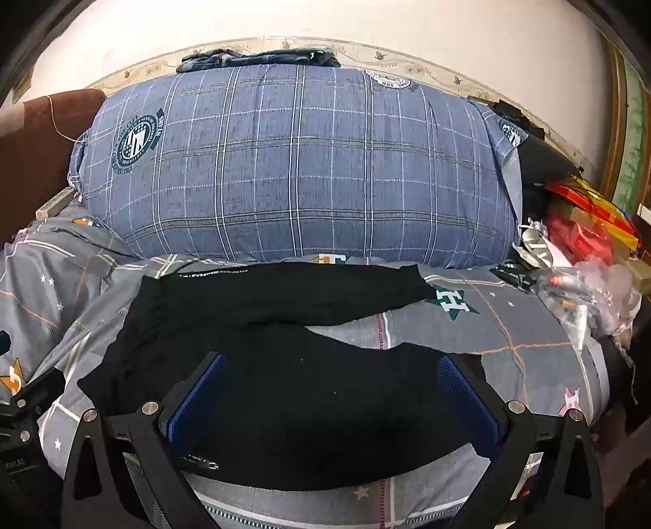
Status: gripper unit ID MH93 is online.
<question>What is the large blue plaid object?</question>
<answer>It is a pillow in a blue plaid case.</answer>
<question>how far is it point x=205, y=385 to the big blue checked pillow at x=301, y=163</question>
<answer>484 millimeters</answer>
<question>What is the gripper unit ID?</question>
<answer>The gripper unit ID is MH93.</answer>
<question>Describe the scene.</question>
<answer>A pair of black pants lies on grey patterned bedding in front of a large blue plaid pillow. Plastic bags and other items are piled on the right, and two black gripper arms with blue pads reach in from the bottom.</answer>
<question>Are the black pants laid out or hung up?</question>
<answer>The black pants are laid out on the bedding.</answer>
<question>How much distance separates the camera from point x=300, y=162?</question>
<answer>That's 493 millimeters.</answer>
